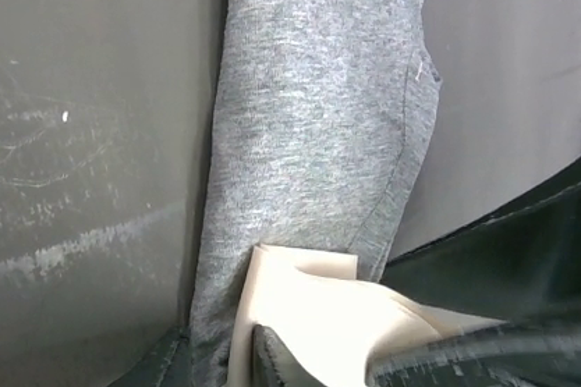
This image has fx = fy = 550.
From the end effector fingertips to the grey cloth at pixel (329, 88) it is 3.0 inches.
